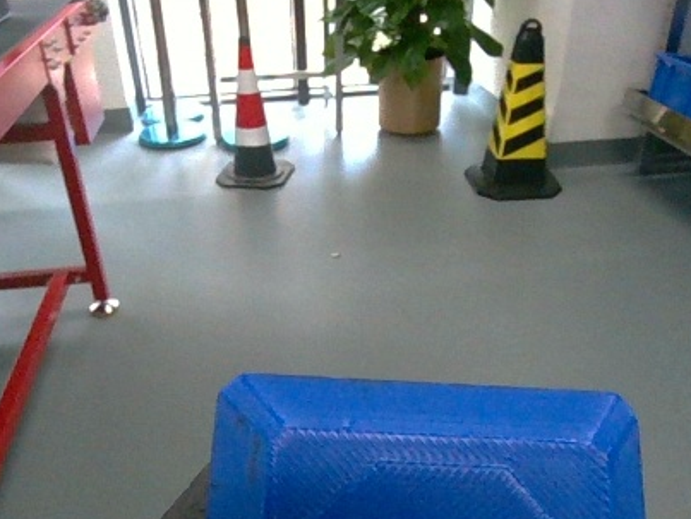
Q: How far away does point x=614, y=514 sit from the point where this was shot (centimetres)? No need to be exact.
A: 6
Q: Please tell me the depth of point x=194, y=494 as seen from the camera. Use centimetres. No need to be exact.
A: 8
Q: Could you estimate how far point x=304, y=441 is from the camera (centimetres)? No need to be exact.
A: 6
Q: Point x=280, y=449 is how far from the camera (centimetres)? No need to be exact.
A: 6
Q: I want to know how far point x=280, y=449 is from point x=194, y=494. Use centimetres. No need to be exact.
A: 2
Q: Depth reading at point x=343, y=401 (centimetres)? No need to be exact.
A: 7
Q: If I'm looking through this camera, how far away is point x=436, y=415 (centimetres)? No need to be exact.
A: 7
